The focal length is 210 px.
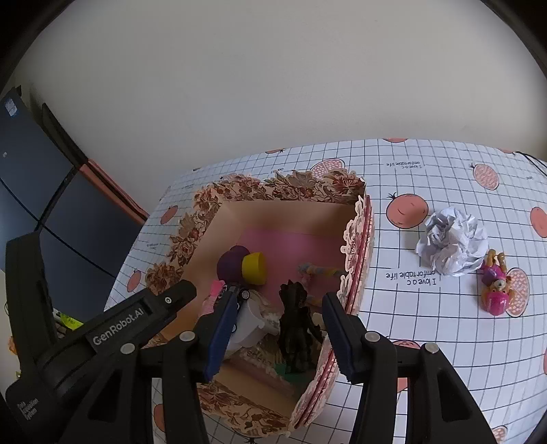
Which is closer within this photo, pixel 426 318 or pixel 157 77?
pixel 426 318

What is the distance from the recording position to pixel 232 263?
26.1 cm

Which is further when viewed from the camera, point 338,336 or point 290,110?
point 290,110

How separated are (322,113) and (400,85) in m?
0.182

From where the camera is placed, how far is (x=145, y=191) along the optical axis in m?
0.815

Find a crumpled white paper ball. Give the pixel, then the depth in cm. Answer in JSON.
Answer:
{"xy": [451, 241], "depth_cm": 16.6}

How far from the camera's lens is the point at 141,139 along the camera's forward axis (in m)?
0.562

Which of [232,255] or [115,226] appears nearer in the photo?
[232,255]

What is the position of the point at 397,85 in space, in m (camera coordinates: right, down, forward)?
(0.232, -0.289, 0.270)

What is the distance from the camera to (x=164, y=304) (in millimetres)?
132

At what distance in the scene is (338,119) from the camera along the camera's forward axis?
374 millimetres

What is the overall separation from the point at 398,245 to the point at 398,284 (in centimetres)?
4.9

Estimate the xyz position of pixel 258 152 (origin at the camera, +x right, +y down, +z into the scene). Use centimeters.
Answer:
(-4.5, -21.7, 50.6)

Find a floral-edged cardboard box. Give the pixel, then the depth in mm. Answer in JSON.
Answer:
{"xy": [274, 212], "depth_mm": 280}

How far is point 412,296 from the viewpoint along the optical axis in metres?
0.181

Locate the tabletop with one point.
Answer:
(450, 319)

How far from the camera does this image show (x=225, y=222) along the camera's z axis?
0.314m

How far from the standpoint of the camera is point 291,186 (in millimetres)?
232

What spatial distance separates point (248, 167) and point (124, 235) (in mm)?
959

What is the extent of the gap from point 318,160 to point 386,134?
175mm
